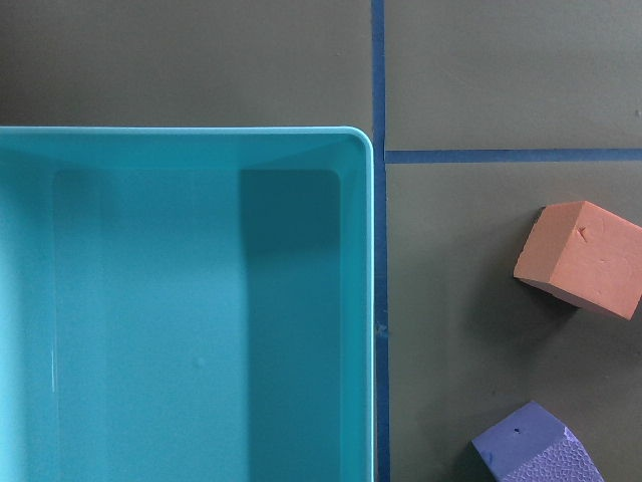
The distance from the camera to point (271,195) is 361 mm.
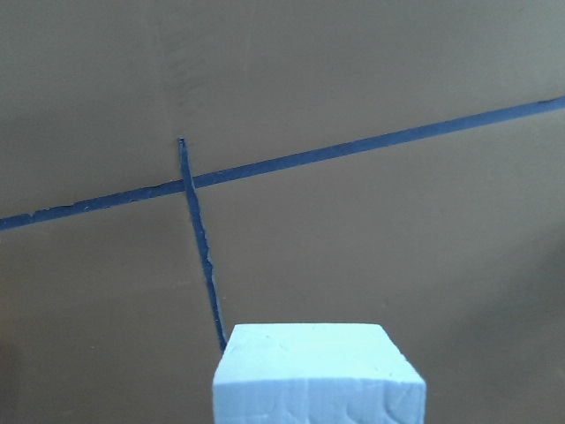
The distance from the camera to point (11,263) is 344 mm.
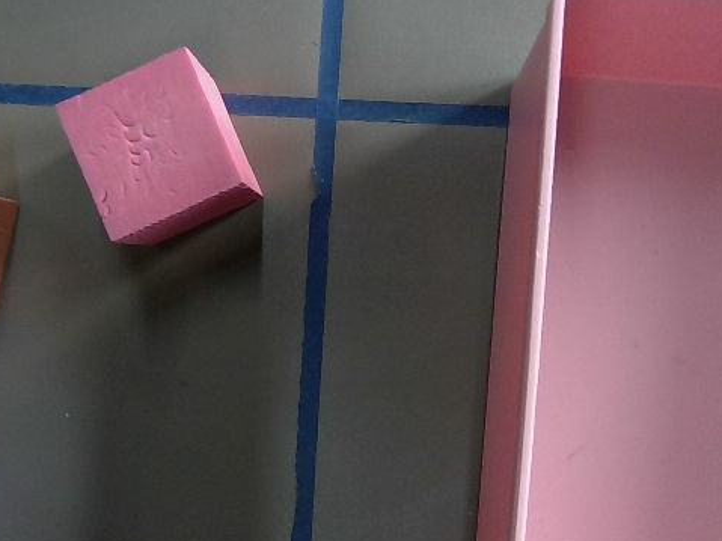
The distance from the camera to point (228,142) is 287 mm.
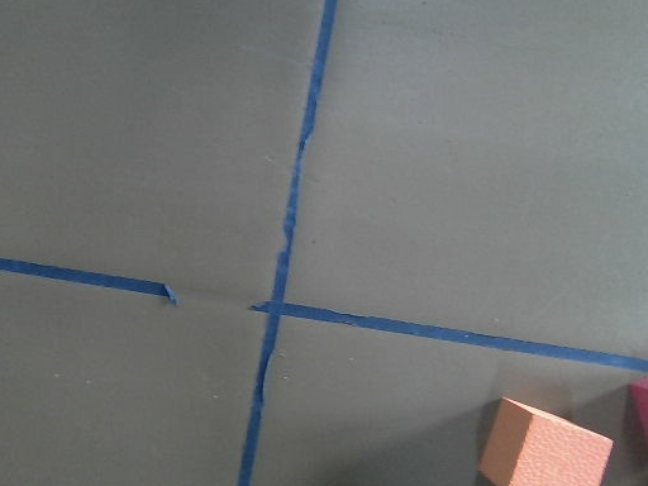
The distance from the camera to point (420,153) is 479 mm.
